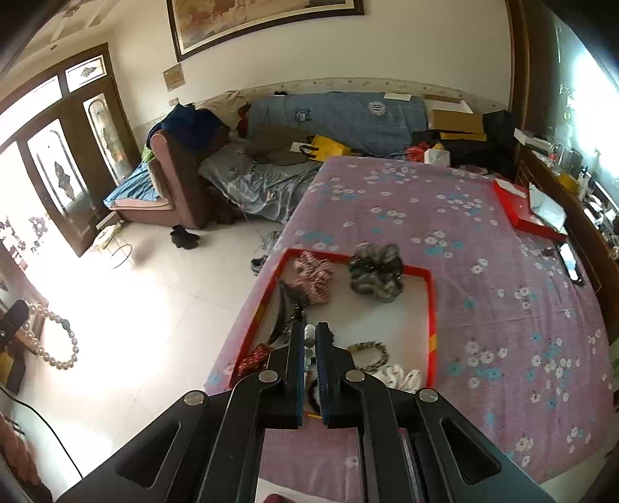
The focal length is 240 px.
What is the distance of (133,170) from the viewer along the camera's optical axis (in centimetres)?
261.6

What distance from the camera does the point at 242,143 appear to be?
5.681 feet

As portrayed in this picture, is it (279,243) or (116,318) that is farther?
(116,318)

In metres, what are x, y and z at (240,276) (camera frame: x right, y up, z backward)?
(-0.421, -0.058, -1.493)

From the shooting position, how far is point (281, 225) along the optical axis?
5.703ft

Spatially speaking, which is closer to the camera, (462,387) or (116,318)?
(462,387)

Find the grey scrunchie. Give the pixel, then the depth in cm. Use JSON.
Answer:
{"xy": [376, 277], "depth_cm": 34.8}

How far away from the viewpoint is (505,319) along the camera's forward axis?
0.311 m

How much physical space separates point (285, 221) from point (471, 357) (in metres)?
1.417

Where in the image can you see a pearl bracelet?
[52, 340]

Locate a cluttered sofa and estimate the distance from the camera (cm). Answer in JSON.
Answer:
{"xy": [336, 112], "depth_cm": 146.7}

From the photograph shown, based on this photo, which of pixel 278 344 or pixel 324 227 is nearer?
pixel 278 344

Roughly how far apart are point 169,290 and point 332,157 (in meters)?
1.406

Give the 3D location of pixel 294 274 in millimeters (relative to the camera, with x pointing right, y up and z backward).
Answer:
(-19, -13, -420)

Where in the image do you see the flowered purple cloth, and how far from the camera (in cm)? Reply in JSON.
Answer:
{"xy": [503, 309], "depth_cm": 32.5}

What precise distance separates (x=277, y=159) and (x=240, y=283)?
91.5 cm

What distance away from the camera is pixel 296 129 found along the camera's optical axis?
5.293 feet

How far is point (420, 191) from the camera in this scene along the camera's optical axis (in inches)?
23.31

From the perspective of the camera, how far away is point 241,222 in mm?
1871

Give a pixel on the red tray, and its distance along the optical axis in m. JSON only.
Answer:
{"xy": [431, 309], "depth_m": 0.338}

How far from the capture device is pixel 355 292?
0.386m

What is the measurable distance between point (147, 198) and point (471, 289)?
228.8 cm

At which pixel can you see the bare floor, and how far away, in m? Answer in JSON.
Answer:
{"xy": [147, 309], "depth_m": 1.404}
